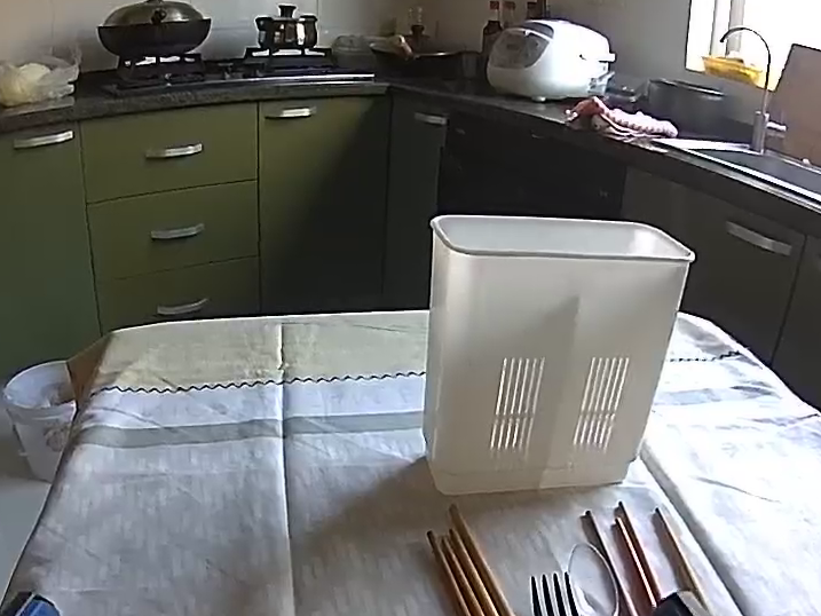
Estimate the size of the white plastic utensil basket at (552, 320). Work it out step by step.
Actual size ≈ 16.2 cm
Edges: (551, 486), (564, 220)
Apparent size = √((564 − 551)² + (486 − 220)²) = 266 px
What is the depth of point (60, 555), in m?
0.367
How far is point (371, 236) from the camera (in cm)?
206.5
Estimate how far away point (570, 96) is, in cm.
159.8
